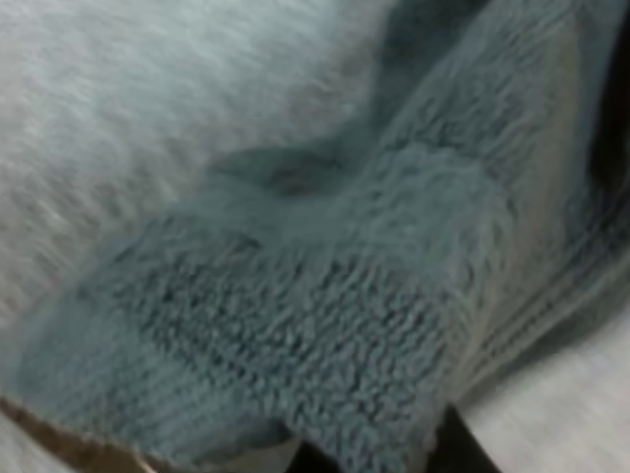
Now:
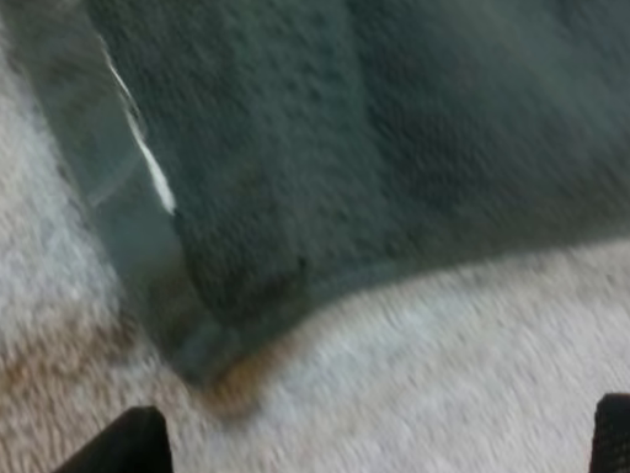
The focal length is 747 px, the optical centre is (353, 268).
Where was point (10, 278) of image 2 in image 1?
out of view
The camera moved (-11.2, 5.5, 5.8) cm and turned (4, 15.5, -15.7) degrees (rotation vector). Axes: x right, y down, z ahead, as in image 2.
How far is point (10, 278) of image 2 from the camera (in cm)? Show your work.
In image 1: out of view, so can't triangulate
Estimated depth ~ 15.3 cm
